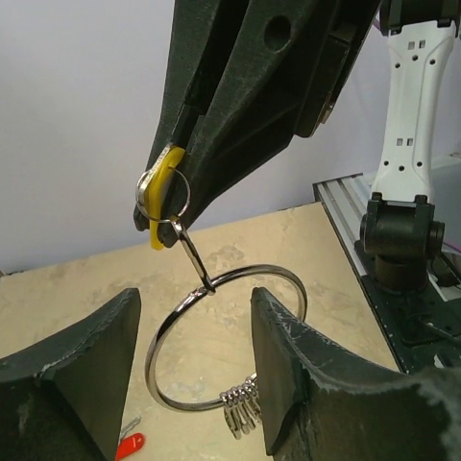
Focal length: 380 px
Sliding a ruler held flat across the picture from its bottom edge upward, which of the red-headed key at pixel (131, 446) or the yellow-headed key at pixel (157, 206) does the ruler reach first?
the red-headed key
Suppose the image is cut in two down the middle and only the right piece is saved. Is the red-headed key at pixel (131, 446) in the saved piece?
no
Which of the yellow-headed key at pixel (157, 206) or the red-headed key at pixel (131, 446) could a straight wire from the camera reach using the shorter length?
the yellow-headed key
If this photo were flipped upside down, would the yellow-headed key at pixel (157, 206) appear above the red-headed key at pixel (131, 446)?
no
